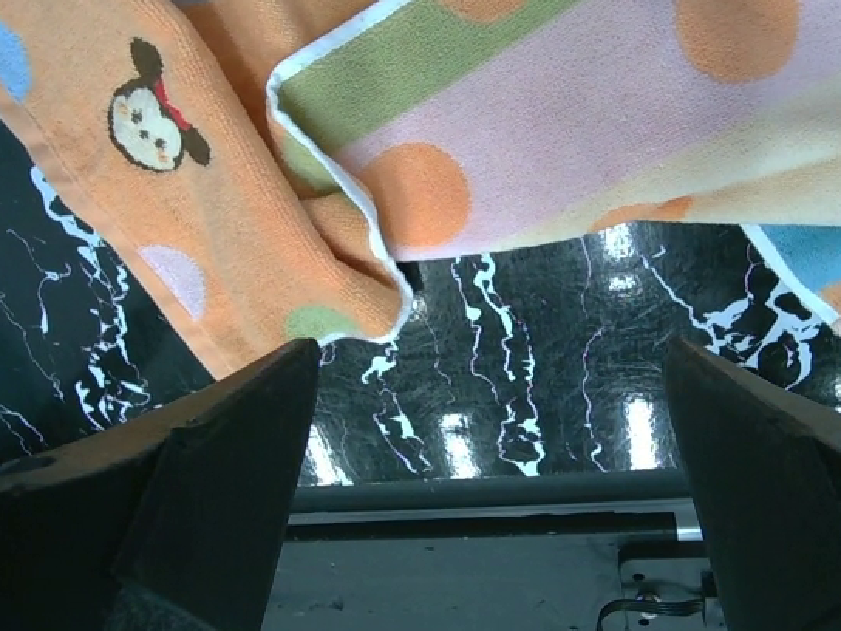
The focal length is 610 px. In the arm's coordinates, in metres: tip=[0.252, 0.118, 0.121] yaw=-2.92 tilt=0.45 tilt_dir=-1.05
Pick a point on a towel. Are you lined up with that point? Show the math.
Towel: at (289, 98)
Spot straight below the gripper: (526, 221)
Gap right in the picture: about -0.089 m
Gap up in the picture: about 0.047 m
Picture right, in the arm's axes = (cos(yaw), sin(yaw)) = (cos(-2.92), sin(-2.92)) = (-0.976, -0.220)
Picture up, in the arm's axes = (-sin(yaw), cos(yaw)) = (0.220, -0.976)
Move = gap right * picture right + gap up * picture up = -0.089 * (-0.976, -0.220) + 0.047 * (0.220, -0.976) = (0.097, -0.026) m
New position = tip + move = (0.252, 0.118) + (0.097, -0.026) = (0.349, 0.092) m
Distance to move = sqrt(0.097^2 + (-0.026)^2) = 0.100 m
Lined up (within 0.02 m)? 0.100 >= 0.02, so no
